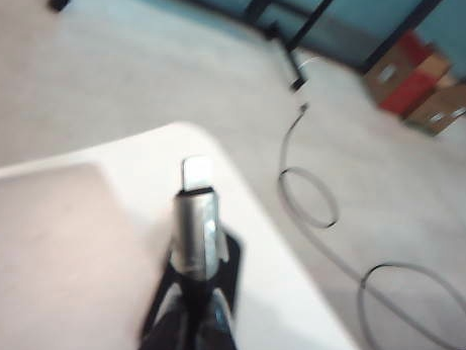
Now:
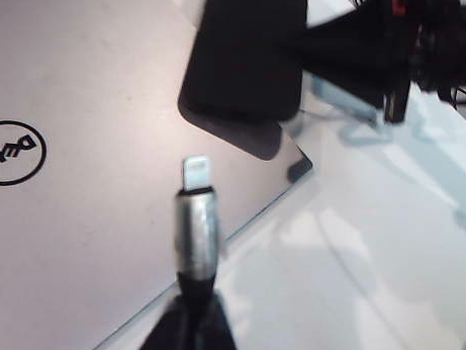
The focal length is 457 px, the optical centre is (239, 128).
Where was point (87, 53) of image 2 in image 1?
[43, 250]
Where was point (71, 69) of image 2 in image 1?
[26, 265]
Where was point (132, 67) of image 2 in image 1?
[79, 266]
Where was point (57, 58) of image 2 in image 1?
[16, 253]
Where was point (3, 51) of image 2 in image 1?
out of view
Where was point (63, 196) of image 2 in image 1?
out of view
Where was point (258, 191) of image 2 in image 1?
out of view
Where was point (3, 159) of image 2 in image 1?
out of view
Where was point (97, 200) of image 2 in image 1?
out of view
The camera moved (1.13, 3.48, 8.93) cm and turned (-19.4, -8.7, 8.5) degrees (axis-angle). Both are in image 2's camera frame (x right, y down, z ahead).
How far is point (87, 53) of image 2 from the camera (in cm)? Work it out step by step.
In image 1: (43, 250)
Lens distortion: small
With the camera's turn undone = (43, 250) rotated by (19.4, 8.7, -8.5) degrees = (134, 111)
Parallax in y = 111 - 53 = 58 px
Pixels from centre = 111 - 128 = -17 px
Depth = (focal length · move down - pixels from centre · move ahead) / parallax = (457 · 3.48 - (-17) · 8.93) / 58 = (1590.36 - (-151.81)) / 58 = 1742.17 / 58 = 30.0 cm
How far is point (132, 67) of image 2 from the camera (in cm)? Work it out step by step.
In image 1: (79, 266)
Lens distortion: small
With the camera's turn undone = (79, 266) rotated by (19.4, 8.7, -8.5) degrees = (168, 121)
Parallax in y = 121 - 67 = 54 px
Pixels from centre = 121 - 128 = -7 px
Depth = (focal length · move down - pixels from centre · move ahead) / parallax = (457 · 3.48 - (-7) · 8.93) / 54 = (1590.36 - (-62.51)) / 54 = 1652.87 / 54 = 30.6 cm
